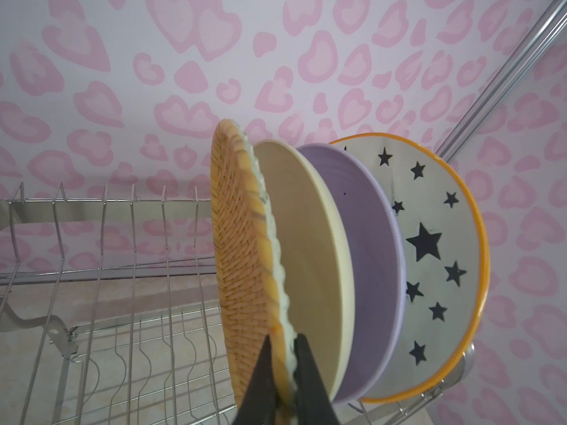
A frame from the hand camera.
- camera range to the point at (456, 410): 575 mm.
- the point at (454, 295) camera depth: 156 mm.
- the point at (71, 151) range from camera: 383 mm.
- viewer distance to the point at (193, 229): 563 mm.
